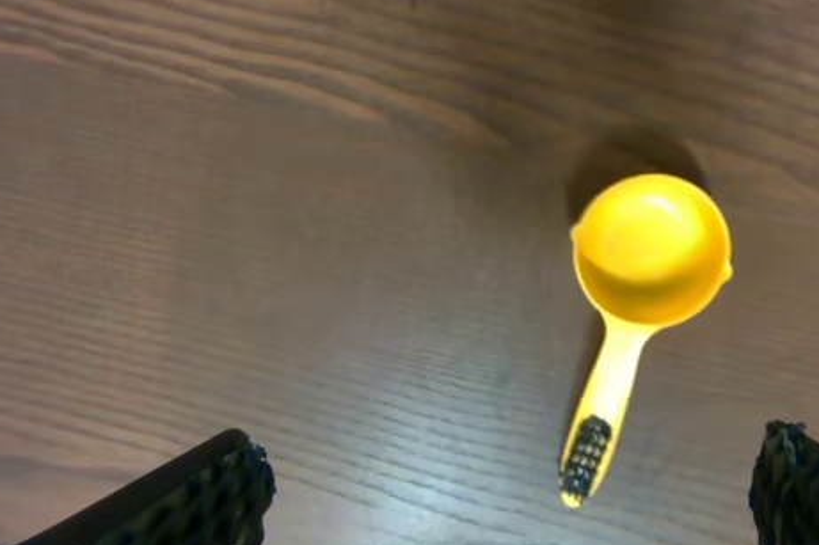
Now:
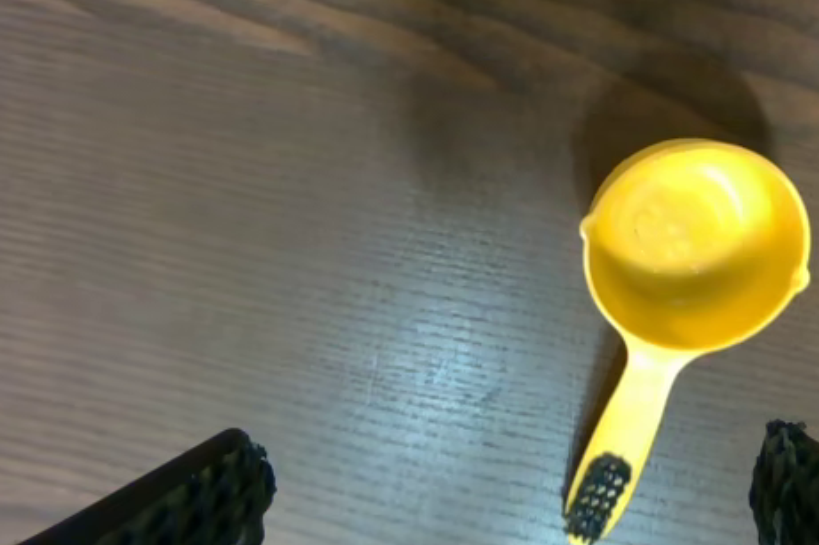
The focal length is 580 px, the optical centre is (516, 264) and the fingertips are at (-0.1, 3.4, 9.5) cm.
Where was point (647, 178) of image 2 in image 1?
[617, 203]
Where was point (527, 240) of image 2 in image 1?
[531, 254]
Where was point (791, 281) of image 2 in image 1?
[720, 273]
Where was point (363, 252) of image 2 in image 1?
[410, 262]
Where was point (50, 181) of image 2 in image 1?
[182, 207]
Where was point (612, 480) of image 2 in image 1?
[597, 440]
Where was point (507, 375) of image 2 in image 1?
[514, 359]
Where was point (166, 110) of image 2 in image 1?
[276, 158]
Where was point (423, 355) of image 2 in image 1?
[450, 343]
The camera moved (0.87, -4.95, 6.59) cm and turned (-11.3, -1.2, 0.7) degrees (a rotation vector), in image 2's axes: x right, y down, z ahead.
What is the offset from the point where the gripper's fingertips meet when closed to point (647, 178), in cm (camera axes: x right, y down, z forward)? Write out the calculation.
In image 1: (617, 203)
Lens distortion: small
Corrected for the turn = (617, 203) rotated by (11.3, 1.2, -0.7) degrees = (633, 81)
Parallax in y = 81 - 178 = -97 px
Pixels from centre = 81 - 264 = -183 px
Depth = (focal length · move down - pixels from centre · move ahead) / parallax = (580 · (-4.95) - (-183) · 6.59) / (-97) = (-2871 - (-1205.97)) / (-97) = -1665.03 / (-97) = 17.2 cm
Right of the camera = (x - centre x) · depth / focal length = (647 - 516) · 17.2 / 580 = 3.9 cm
Down from the camera = (y - centre y) · depth / focal length = (178 - 264) · 17.2 / 580 = -2.6 cm
From the fingertips = (right, down, depth) - fingertips = (3.9, -2.6, 17.2) - (-0.1, 3.4, 9.5) = (4.0, -6.0, 7.7) cm
Would closing now pinch that exact spot? no
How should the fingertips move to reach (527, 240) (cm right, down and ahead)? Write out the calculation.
In image 1: (531, 254)
Lens distortion: small
Corrected for the turn = (531, 254) rotated by (11.3, 1.2, -0.7) degrees = (543, 137)
Parallax in y = 137 - 240 = -103 px
Pixels from centre = 137 - 264 = -127 px
Depth = (focal length · move down - pixels from centre · move ahead) / parallax = (580 · (-4.95) - (-127) · 6.59) / (-103) = (-2871 - (-836.93)) / (-103) = -2034.07 / (-103) = 19.7 cm
Right of the camera = (x - centre x) · depth / focal length = (527 - 516) · 19.7 / 580 = 0.4 cm
Down from the camera = (y - centre y) · depth / focal length = (240 - 264) · 19.7 / 580 = -0.8 cm
From the fingertips = (right, down, depth) - fingertips = (0.4, -0.8, 19.7) - (-0.1, 3.4, 9.5) = (0.5, -4.2, 10.2) cm
Would closing now pinch that exact spot? no
